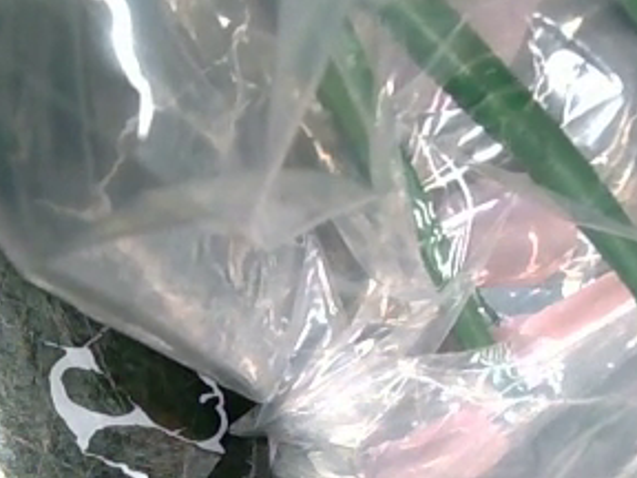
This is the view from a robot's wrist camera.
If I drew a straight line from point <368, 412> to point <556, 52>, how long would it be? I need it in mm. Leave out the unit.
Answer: 65
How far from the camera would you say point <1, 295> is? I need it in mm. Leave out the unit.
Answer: 105
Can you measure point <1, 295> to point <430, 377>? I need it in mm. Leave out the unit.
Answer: 72
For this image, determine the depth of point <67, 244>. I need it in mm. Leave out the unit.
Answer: 104
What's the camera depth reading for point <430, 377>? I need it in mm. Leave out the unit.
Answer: 144
